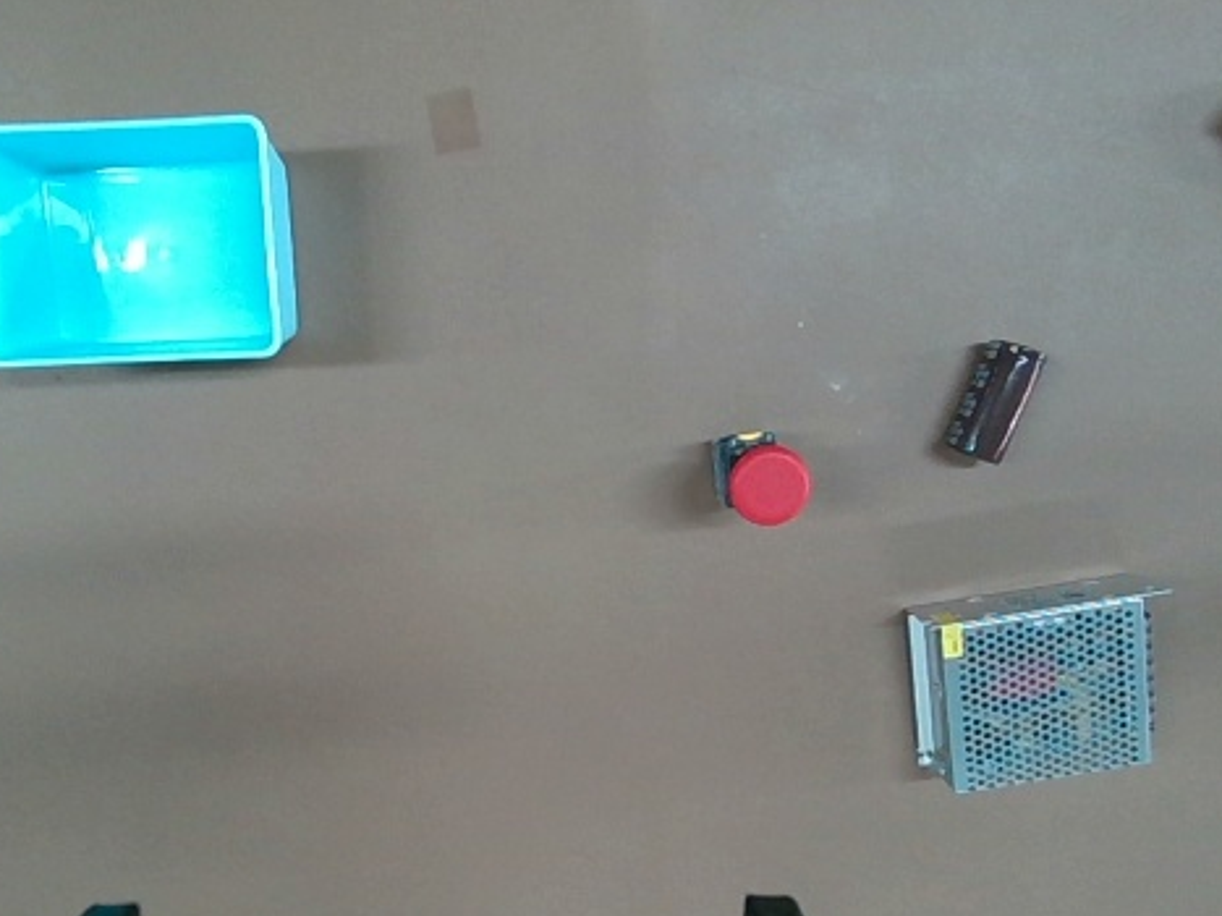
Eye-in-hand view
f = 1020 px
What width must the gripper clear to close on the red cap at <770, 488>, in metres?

0.039 metres.

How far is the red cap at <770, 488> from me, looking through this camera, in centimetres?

48.5 centimetres.

